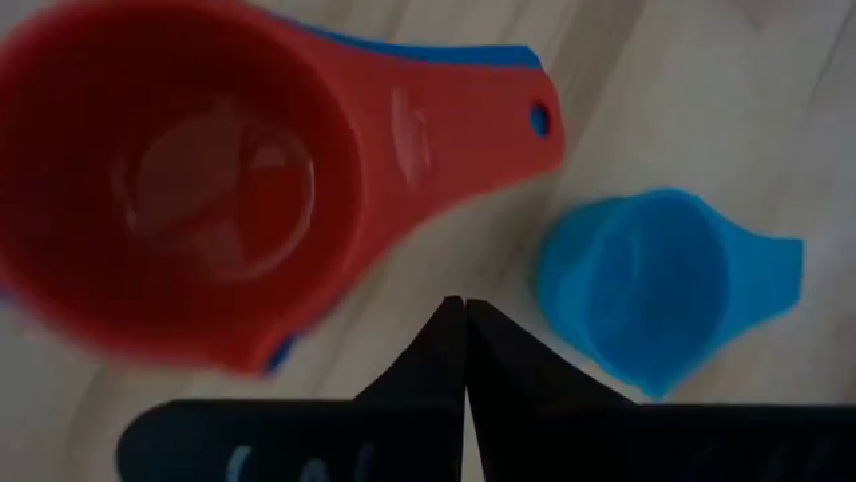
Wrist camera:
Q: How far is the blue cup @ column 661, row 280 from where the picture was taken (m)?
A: around 0.184 m
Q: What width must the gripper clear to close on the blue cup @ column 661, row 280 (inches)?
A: around 3.4 in
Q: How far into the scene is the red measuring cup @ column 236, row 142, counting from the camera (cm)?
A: around 13.1 cm
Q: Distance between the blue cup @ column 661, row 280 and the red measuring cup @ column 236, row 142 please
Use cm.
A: around 17.3 cm
